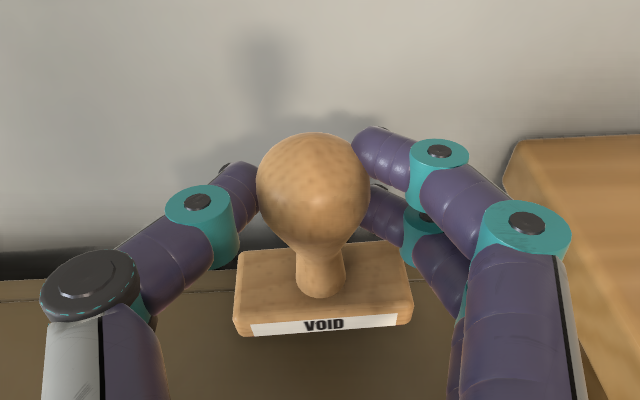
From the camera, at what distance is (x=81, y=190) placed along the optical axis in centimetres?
20.8

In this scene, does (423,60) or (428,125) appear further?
(428,125)

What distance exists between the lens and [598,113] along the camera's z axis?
7.31 inches

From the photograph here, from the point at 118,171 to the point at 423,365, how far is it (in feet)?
0.54

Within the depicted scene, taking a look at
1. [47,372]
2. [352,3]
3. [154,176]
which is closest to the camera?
[47,372]

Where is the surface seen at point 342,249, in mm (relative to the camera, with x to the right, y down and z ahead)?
(8, 18, 153)

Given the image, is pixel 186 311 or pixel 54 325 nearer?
pixel 54 325

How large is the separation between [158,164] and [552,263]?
0.579 feet

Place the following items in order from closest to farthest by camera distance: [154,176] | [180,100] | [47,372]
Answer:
[47,372]
[180,100]
[154,176]

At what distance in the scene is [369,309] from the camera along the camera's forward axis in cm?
13.7

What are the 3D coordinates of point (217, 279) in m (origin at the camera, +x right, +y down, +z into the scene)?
(-0.049, 0.038, 0.196)

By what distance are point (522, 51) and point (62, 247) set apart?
25.9 centimetres

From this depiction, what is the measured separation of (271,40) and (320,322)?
0.10 m

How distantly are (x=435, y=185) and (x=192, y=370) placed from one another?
13.1 centimetres

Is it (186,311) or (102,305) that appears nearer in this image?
(102,305)

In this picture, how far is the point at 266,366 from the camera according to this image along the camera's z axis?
167mm

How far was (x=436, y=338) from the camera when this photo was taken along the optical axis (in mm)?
173

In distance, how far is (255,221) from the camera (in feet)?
0.76

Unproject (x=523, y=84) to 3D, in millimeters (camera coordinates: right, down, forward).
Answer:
(86, -49, 173)

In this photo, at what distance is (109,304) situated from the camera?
74 mm

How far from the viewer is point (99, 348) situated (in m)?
0.07

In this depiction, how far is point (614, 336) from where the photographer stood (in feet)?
0.44
